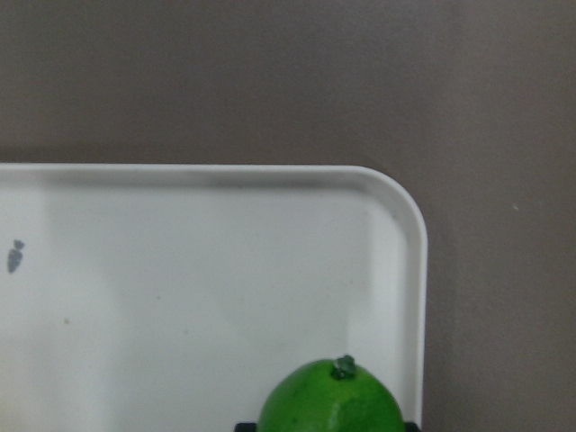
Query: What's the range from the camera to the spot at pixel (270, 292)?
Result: 196 millimeters
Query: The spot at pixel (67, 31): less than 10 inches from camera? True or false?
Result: True
